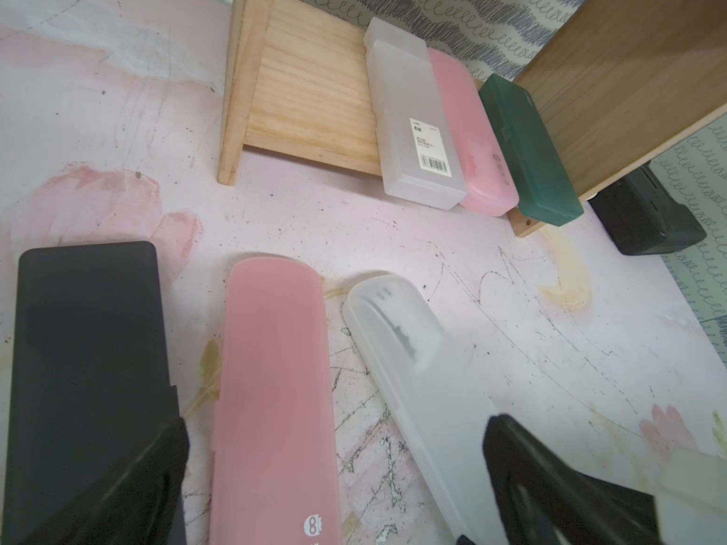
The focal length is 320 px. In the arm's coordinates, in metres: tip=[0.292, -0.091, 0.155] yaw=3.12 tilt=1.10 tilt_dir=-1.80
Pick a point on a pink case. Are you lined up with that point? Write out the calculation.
Pink case: at (274, 502)
Going straight down, the gripper lands at: (260, 457)
Error right in the image ≈ 0.010 m
Error up in the image ≈ -0.021 m
Image right, in the arm's axes = (cos(yaw), sin(yaw)) = (cos(3.12), sin(3.12)) = (-1.000, 0.022)
Image up, in the arm's axes = (-sin(yaw), cos(yaw)) = (-0.022, -1.000)
Move = error right × image right + error up × image up = 0.010 × (-1.000, 0.022) + (-0.021) × (-0.022, -1.000) = (-0.010, 0.021) m
Goal = tip + move = (0.292, -0.091) + (-0.010, 0.021) = (0.282, -0.070) m
Distance to move = √((-0.010)² + 0.021²) = 0.023 m
Lined up (within 0.02 m)? 0.023 ≥ 0.02, so no
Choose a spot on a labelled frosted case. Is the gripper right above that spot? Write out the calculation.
Labelled frosted case: at (419, 159)
Going straight down, the gripper lands at: (260, 457)
Error right in the image ≈ 0.090 m
Error up in the image ≈ 0.196 m
Image right, in the arm's axes = (cos(yaw), sin(yaw)) = (cos(3.12), sin(3.12)) = (-1.000, 0.022)
Image up, in the arm's axes = (-sin(yaw), cos(yaw)) = (-0.022, -1.000)
Move = error right × image right + error up × image up = 0.090 × (-1.000, 0.022) + 0.196 × (-0.022, -1.000) = (-0.094, -0.194) m
Goal = tip + move = (0.292, -0.091) + (-0.094, -0.194) = (0.198, -0.285) m
Distance to move = √((-0.094)² + (-0.194)²) = 0.216 m
Lined up (within 0.02 m)? 0.216 ≥ 0.02, so no
